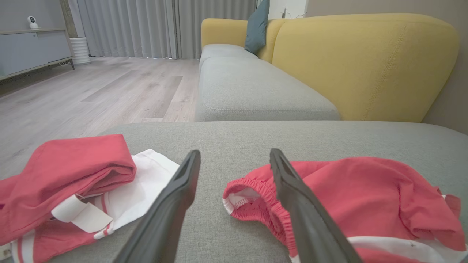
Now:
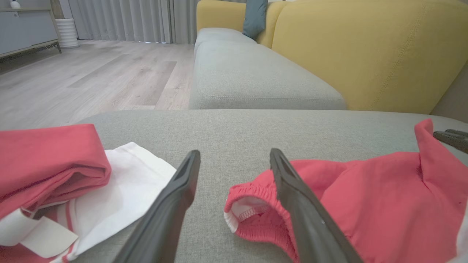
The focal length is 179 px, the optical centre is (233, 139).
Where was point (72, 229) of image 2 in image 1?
[108, 213]
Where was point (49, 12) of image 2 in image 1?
[64, 32]
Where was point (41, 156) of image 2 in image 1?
[88, 157]
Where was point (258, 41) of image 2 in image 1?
[259, 56]
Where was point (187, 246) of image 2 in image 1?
[195, 226]
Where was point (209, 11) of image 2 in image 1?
[213, 28]
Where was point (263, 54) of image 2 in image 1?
[263, 69]
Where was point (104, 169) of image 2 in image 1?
[132, 168]
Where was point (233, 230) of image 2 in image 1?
[229, 212]
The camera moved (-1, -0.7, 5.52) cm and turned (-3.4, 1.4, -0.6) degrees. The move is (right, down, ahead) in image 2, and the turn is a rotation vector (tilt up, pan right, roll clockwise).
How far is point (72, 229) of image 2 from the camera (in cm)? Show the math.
In image 1: (108, 213)
Lens distortion: too large to triangulate
Estimated depth ≈ 15.7 cm
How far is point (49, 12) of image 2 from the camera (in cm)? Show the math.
In image 1: (64, 32)
Lens distortion: too large to triangulate
Estimated depth ≈ 193.9 cm
